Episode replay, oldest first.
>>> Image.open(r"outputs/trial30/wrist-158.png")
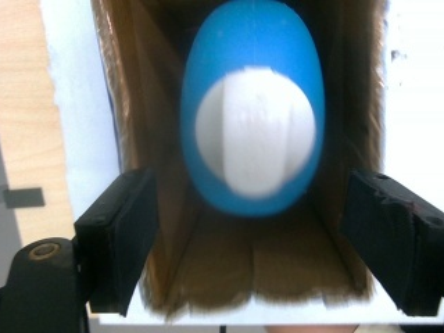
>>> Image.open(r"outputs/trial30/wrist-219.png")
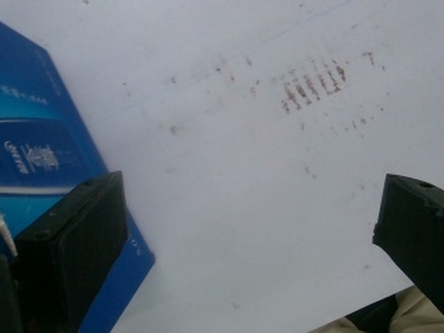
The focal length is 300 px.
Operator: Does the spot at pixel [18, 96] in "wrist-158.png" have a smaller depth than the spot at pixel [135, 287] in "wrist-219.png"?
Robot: Nope.
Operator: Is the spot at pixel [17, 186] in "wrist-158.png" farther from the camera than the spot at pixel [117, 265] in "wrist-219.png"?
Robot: Yep.
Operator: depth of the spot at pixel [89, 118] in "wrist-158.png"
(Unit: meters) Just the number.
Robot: 0.296
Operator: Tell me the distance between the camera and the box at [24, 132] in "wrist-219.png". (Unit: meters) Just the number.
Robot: 0.201
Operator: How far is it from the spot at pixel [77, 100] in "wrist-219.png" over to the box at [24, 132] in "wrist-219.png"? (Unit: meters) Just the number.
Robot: 0.120
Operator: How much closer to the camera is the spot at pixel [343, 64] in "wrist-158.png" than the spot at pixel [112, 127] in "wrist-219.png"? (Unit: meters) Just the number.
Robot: 0.184
